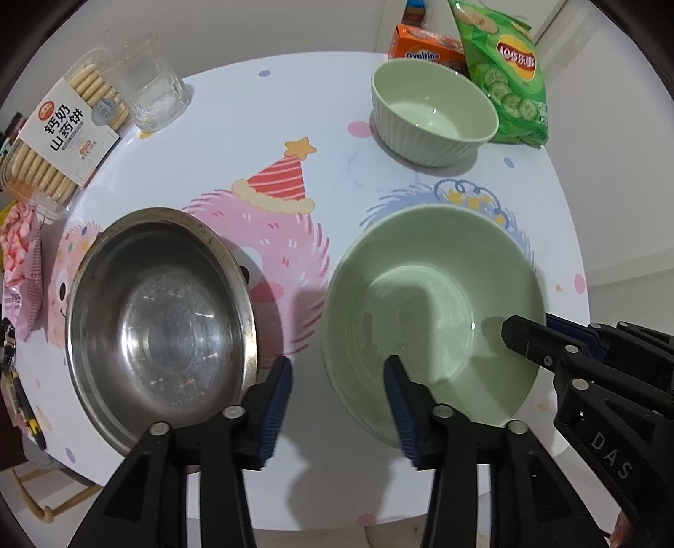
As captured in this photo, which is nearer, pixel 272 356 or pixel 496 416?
pixel 496 416

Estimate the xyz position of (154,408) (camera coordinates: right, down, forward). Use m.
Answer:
(-0.159, 0.097, 0.167)

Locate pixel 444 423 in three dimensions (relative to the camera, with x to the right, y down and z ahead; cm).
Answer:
(3.2, 3.8, 6.7)

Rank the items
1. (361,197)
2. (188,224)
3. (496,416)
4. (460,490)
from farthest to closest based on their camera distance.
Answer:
(361,197) → (188,224) → (496,416) → (460,490)

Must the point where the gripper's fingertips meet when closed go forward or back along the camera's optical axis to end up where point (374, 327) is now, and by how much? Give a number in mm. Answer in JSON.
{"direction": "forward", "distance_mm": 21}

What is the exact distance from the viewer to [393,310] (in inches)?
5.98

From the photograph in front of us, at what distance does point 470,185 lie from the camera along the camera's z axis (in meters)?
0.213

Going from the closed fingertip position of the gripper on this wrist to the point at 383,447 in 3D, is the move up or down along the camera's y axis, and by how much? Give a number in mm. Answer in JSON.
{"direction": "down", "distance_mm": 87}

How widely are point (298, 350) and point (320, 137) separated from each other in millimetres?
190

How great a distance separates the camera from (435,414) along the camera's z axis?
0.233ft

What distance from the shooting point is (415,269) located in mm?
150

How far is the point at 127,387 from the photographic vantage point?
16.3cm

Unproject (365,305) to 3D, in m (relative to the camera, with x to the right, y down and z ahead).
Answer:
(0.015, 0.005, 0.150)

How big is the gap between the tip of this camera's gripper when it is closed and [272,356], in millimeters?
75

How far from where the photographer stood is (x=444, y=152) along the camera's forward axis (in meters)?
0.174

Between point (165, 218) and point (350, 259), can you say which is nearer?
point (350, 259)

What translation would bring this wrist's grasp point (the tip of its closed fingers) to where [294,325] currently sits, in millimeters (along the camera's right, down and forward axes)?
(-32, -14, 60)

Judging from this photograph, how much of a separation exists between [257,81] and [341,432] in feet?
1.230

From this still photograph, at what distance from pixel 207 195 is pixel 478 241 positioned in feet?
0.706

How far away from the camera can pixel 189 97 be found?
0.208m

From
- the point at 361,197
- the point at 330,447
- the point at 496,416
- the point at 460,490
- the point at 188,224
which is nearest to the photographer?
the point at 460,490

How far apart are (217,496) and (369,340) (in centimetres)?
12.0

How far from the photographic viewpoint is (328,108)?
0.215 meters

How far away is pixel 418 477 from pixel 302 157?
30.3 centimetres

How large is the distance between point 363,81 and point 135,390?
0.396 metres

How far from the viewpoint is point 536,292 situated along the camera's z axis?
0.110 metres

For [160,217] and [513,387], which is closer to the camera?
[513,387]
